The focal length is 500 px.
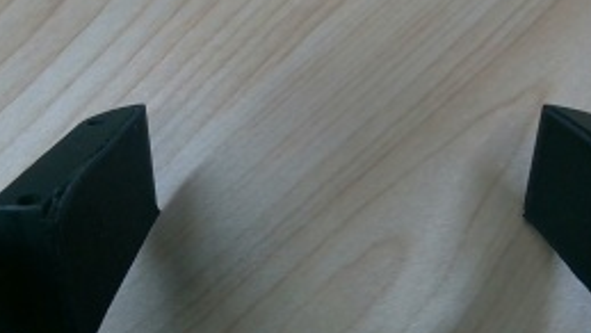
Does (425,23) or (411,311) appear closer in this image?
(411,311)

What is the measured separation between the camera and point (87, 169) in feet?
0.238

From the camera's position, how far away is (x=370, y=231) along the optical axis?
10.4cm

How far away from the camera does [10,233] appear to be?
6.5 cm

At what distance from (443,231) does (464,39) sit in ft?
0.157

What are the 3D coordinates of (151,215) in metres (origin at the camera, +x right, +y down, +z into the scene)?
(-0.030, 0.010, 0.105)

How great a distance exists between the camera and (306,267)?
0.337ft

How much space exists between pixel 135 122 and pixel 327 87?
0.047 m

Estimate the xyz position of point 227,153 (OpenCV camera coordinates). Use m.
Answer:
(-0.015, -0.003, 0.112)

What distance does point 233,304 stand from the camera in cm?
10.1

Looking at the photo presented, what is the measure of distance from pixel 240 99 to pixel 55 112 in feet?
0.146

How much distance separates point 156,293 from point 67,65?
62mm

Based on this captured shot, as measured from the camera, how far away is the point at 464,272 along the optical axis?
0.100 metres

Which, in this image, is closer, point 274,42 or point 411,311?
point 411,311

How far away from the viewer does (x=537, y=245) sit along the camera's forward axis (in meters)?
0.101

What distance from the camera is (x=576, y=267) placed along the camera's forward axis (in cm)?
7.9

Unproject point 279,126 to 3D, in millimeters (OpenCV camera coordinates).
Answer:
(-4, -9, 113)

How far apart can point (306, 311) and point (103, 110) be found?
0.066 metres

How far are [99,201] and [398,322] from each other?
0.196 feet

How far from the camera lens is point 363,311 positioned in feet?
0.326
